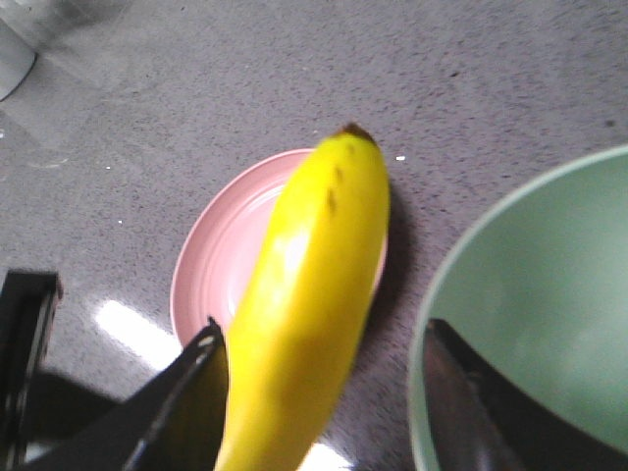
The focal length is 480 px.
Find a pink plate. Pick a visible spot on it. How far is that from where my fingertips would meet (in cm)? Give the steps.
Where the fingertips would meet: pixel (320, 355), depth ≈ 11.7 cm
Pink plate: pixel (223, 244), depth ≈ 43.4 cm
Forward = object depth - fingertip depth = 43.4 - 11.7 = 31.7 cm
Right of the fingertips ≈ -8.6 cm
Down from the fingertips ≈ -1.4 cm
Straight-line distance = sqrt(forward^2 + right^2 + down^2) = sqrt(31.7^2 + (-8.6)^2 + (-1.4)^2) = 32.9 cm
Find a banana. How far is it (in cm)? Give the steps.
Pixel: (295, 331)
Edges: (250, 284), (363, 326)
Apparent span = sqrt((363 - 250)^2 + (326 - 284)^2) = 121 px
Physical span ≈ 3.9 cm
Depth = focal length * physical span / apparent span = 480 * 3.9 / 121 = 15.5 cm
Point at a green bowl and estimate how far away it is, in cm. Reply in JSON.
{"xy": [531, 287], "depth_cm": 23.9}
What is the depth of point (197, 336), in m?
0.105
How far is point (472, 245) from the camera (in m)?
0.222
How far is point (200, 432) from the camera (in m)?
0.093
